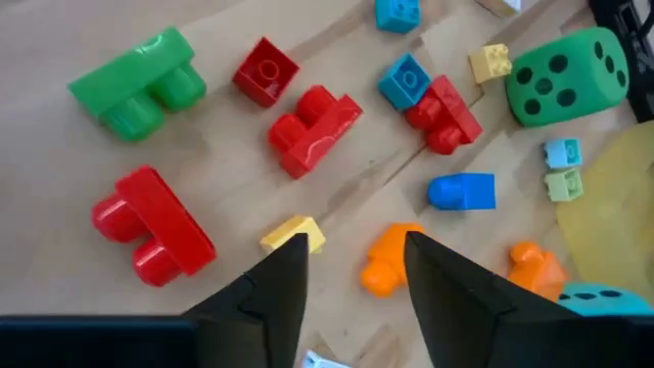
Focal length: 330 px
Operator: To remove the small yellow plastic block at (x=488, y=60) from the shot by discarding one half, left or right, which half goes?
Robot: Right.
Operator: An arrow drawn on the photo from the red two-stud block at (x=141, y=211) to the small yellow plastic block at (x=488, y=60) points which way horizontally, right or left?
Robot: Right.
